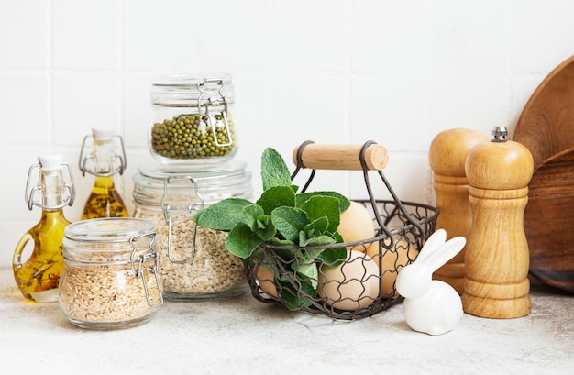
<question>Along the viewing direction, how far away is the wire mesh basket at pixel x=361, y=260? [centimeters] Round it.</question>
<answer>The distance between the lens and the wire mesh basket at pixel x=361, y=260 is 123 cm.</answer>
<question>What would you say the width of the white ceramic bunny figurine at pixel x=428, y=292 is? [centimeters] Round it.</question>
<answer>The white ceramic bunny figurine at pixel x=428, y=292 is roughly 6 cm across.</answer>
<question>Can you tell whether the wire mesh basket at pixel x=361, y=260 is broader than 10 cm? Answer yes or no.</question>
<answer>yes</answer>
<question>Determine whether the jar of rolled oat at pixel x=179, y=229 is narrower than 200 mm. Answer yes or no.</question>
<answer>yes</answer>
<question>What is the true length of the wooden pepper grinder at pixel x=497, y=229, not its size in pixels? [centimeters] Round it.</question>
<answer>The longest visible dimension of the wooden pepper grinder at pixel x=497, y=229 is 21 cm.</answer>
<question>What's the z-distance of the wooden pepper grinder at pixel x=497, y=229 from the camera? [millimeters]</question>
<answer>The z-distance from the camera to the wooden pepper grinder at pixel x=497, y=229 is 1242 mm.</answer>
